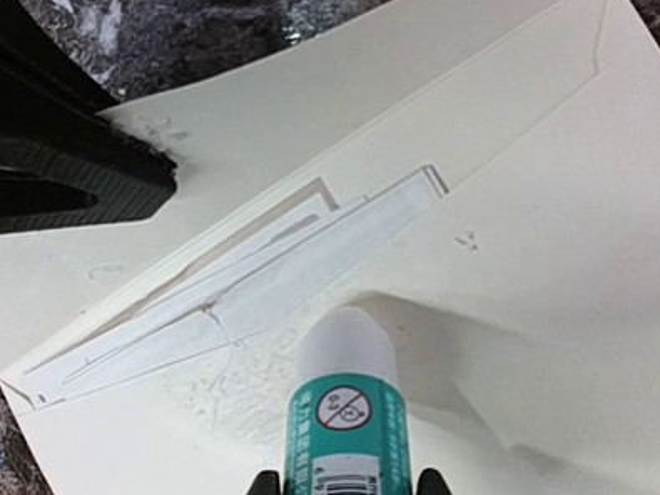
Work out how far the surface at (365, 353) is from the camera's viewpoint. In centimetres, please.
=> Roughly 10.3 centimeters.
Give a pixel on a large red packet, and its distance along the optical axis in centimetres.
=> I can't spot any large red packet.
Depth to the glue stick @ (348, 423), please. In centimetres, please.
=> The depth is 9.1 centimeters.
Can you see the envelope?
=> yes
